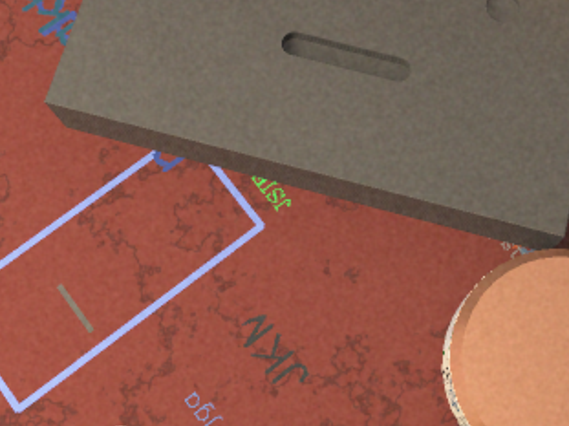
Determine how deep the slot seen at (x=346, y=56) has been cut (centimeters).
0.6
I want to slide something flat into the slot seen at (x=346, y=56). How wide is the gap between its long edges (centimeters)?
1.0
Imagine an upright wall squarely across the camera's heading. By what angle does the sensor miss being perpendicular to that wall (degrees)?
14
